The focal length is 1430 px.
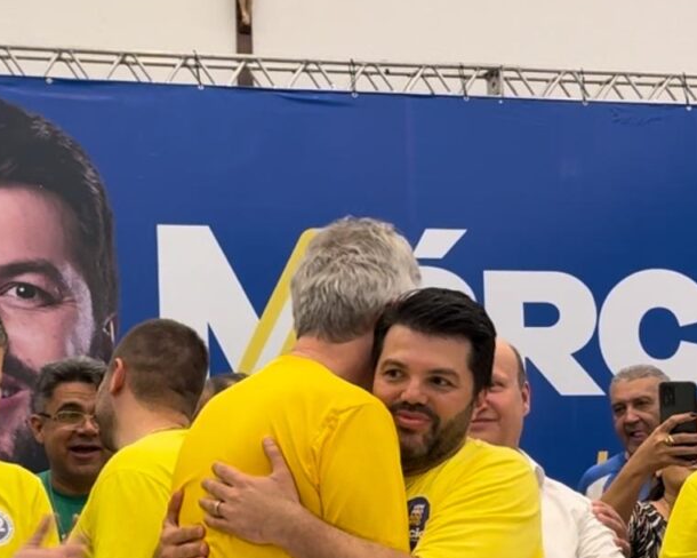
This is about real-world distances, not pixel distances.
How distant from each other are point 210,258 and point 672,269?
6.68ft

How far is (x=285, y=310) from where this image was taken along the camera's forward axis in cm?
585

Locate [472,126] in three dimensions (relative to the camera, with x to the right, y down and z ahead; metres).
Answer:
(0.53, -0.65, 6.12)

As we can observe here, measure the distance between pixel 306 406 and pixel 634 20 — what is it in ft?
24.8

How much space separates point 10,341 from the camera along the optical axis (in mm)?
5500

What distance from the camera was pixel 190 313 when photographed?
226 inches

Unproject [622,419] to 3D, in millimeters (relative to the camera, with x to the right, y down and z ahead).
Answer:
(998, 511, 5262)

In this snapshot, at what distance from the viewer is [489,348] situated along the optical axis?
2.18 meters

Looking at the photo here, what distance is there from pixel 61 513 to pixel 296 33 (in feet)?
16.7

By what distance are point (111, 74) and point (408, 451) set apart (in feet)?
13.2

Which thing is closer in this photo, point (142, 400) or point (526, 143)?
point (142, 400)

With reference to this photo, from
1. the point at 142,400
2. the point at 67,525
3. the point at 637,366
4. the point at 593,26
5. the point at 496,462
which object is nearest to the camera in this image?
the point at 496,462

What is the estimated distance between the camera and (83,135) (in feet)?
18.7

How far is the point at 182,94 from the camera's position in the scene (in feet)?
19.1

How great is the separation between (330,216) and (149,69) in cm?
271

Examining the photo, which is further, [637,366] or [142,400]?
[637,366]

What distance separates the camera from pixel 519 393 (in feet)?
10.2

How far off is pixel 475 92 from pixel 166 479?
4.30 m

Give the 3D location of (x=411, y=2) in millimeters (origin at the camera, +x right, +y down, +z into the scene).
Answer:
(386, -1682, 8769)

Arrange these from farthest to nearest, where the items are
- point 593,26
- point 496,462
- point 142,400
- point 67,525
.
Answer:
1. point 593,26
2. point 67,525
3. point 142,400
4. point 496,462

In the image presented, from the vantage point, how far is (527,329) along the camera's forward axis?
607 centimetres

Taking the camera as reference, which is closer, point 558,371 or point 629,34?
point 558,371

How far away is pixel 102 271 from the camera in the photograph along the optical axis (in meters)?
5.67
